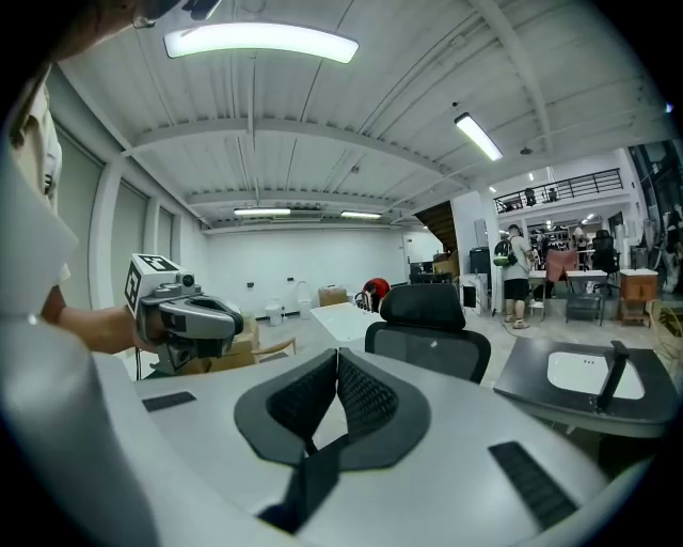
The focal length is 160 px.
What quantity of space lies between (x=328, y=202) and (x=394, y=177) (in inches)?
58.48

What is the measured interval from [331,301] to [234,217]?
136.44 inches

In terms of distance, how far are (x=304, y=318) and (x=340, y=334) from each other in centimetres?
292.1

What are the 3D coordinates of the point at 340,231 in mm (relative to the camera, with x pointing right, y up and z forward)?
(-34, 1243, 5067)

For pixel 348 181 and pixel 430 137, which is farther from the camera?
pixel 348 181

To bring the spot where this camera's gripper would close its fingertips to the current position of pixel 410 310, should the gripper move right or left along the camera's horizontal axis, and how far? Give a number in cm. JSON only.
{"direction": "right", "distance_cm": 29.5}

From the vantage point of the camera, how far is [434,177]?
284.4cm

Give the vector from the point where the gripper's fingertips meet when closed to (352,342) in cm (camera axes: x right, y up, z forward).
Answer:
(10.3, -59.5, 127.1)

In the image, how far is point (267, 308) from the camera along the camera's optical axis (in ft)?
12.680

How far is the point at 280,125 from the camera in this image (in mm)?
1325

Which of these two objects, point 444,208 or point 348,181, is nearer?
point 348,181

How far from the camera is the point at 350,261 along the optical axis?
5.168 m

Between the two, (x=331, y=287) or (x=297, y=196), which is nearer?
(x=297, y=196)

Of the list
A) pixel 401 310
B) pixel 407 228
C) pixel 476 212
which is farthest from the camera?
pixel 407 228

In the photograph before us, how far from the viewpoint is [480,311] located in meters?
2.595

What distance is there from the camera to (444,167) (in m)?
2.447

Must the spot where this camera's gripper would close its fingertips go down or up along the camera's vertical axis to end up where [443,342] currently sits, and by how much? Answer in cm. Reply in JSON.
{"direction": "down", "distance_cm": 22.1}

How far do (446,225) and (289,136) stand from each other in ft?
15.385

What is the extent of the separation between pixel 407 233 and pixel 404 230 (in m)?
0.132

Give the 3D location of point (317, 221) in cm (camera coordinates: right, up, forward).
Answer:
(-69.9, 138.4, 446.8)

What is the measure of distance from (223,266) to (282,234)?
1.848m

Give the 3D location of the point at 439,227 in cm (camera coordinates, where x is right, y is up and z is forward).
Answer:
(296.9, 132.2, 442.7)

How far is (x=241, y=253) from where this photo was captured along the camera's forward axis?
13.030 ft

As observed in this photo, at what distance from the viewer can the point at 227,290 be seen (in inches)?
150.00

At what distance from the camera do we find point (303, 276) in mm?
4633

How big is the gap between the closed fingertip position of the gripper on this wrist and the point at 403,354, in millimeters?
663

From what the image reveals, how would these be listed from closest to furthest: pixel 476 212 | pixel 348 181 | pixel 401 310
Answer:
pixel 401 310
pixel 348 181
pixel 476 212
